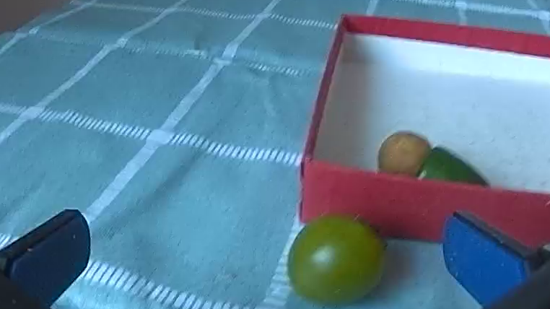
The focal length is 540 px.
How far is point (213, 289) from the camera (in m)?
0.193
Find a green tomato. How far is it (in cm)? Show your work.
Location: (337, 253)
Edges: (288, 255), (382, 265)
Size in pixels = √((382 - 288)² + (265 - 255)²) = 95 px
Real size ≈ 3.3 cm
Distance from the camera = focal length · real size / size in pixels = 540 · 3.3 / 95 = 18.8 cm
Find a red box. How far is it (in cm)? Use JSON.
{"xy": [405, 208], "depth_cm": 20.6}
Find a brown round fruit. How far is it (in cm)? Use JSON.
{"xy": [405, 149], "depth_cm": 23.5}
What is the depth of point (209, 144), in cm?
28.6
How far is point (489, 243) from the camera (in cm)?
11.4
